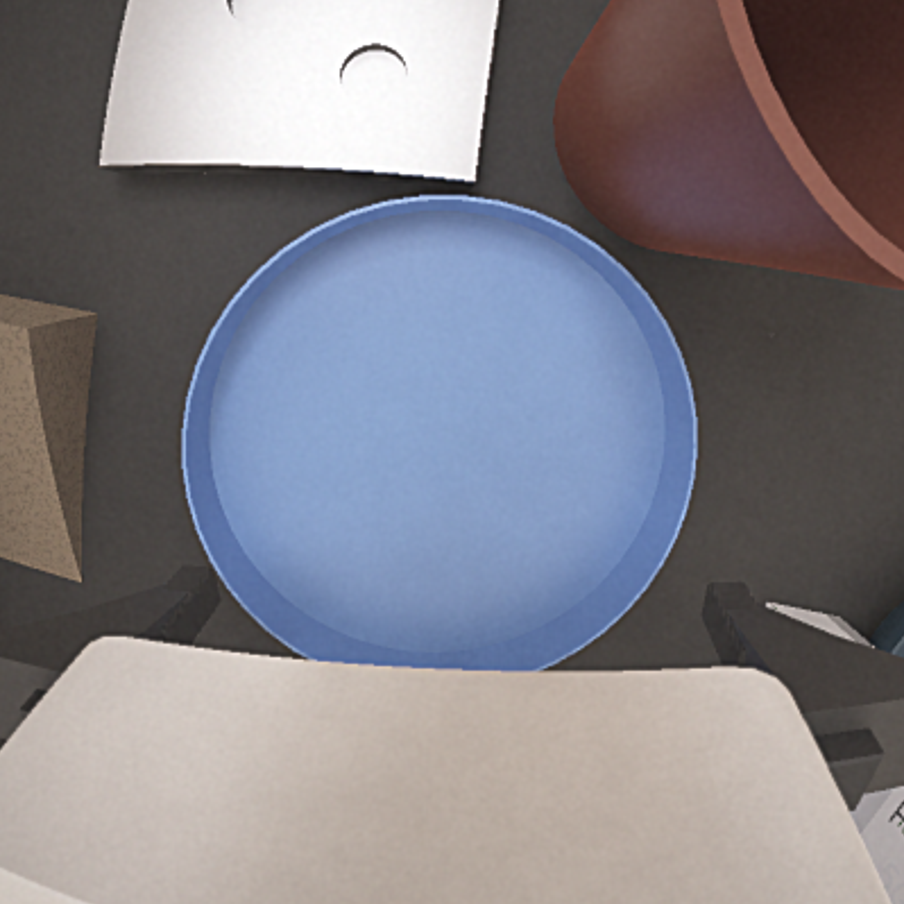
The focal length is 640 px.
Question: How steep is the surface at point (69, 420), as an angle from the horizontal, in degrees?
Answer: Approx. 90 deg.

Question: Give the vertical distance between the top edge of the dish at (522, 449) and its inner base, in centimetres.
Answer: Approx. 2 centimeters.

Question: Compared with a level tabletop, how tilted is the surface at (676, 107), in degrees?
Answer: Approx. 87 deg.

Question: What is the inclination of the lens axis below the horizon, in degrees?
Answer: Approx. 73 deg.

